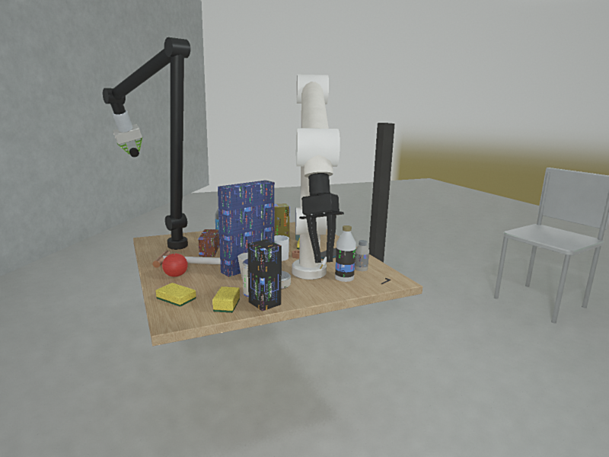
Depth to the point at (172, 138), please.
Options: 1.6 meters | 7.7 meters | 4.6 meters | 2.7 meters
1.6 meters

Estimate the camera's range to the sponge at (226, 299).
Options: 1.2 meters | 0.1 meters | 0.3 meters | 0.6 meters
1.2 meters

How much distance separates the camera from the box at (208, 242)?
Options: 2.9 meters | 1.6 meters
1.6 meters

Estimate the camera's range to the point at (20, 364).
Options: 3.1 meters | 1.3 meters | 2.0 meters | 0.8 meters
2.0 meters

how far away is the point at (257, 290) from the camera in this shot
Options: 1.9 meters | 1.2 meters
1.2 meters

